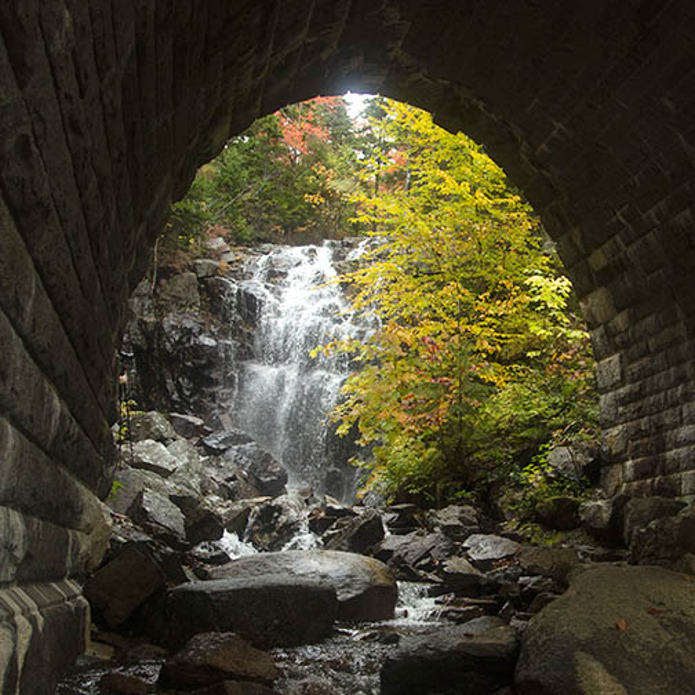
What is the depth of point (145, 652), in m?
4.684
